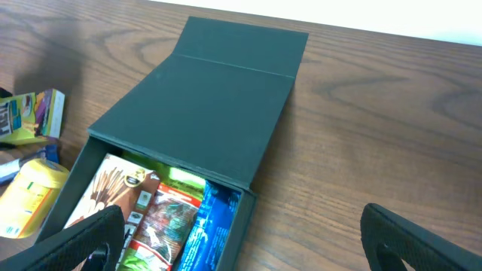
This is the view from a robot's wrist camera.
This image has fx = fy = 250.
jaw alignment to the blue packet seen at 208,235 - 33 mm to the left; 135 mm down
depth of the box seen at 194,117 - 290 mm
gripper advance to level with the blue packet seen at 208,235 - 118 mm
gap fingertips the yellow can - 340 mm
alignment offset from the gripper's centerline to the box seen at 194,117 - 54 mm to the left; 32 mm down
